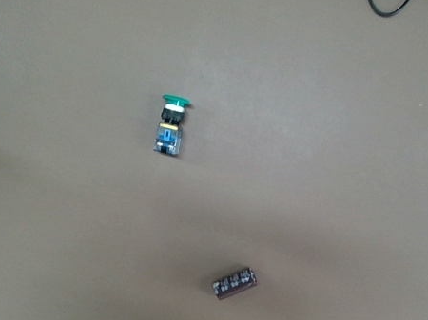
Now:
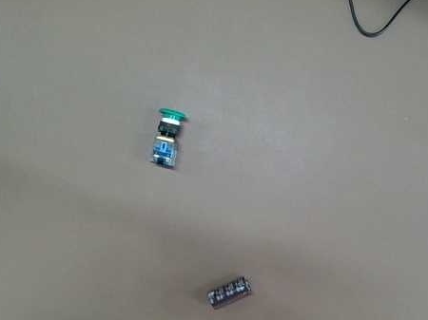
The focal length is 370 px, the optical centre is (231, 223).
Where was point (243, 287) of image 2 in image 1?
[248, 278]
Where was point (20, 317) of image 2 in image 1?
[26, 305]
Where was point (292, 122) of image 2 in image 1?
[300, 109]
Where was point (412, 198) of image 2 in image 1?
[423, 189]
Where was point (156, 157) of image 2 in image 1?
[159, 145]
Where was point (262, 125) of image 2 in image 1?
[269, 112]
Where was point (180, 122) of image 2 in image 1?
[184, 109]
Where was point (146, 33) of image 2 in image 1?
[149, 14]
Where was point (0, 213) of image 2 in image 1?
[3, 201]
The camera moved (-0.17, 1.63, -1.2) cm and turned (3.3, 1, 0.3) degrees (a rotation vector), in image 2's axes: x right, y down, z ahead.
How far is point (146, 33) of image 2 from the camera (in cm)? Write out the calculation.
Match in image 1: (149, 14)
Lens distortion: small
Without the rotation = (149, 14) rotated by (-3.3, -1, -0.3) degrees = (144, 41)
Shift in y = 41 - 33 = 8 px, too small to triangulate
Depth ≈ 52.9 cm
